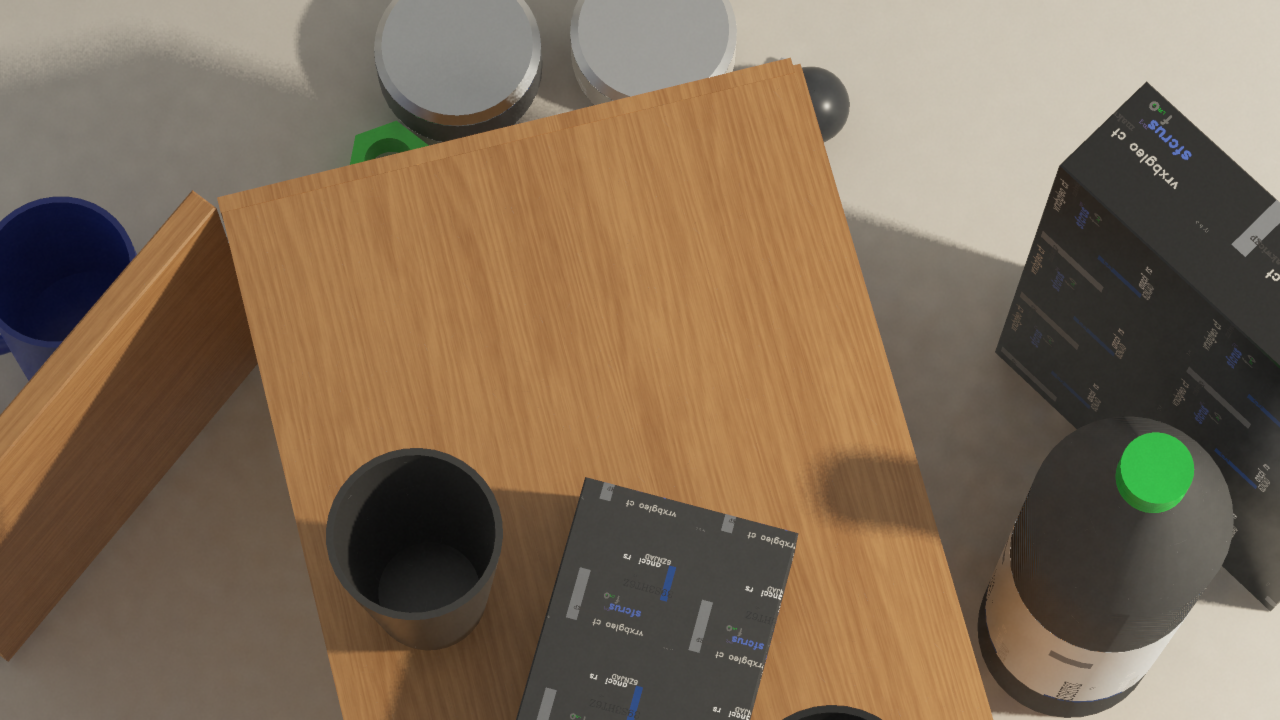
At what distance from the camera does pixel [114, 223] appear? I'd say 166 centimetres.
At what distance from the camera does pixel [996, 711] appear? Somewhere near 170 centimetres.
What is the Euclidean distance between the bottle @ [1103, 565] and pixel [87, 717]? approx 53 centimetres
